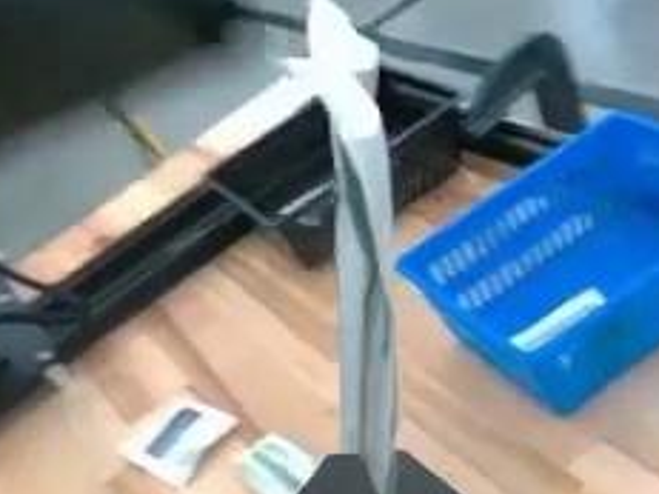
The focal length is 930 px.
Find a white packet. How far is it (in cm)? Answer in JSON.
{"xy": [184, 429], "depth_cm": 52.9}
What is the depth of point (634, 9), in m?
2.412
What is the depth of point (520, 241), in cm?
49.4
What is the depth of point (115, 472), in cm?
52.9
